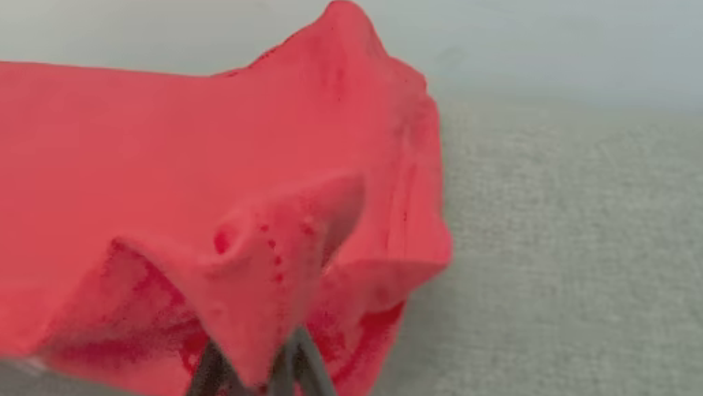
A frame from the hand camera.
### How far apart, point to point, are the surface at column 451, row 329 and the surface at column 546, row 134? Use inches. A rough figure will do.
5in

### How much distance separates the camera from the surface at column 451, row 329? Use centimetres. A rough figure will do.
20cm

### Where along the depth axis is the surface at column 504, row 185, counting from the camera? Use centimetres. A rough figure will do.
26cm

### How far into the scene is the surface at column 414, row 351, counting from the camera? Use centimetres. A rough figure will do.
20cm

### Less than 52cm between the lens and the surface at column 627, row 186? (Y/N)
Y

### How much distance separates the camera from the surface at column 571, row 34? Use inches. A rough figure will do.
18in

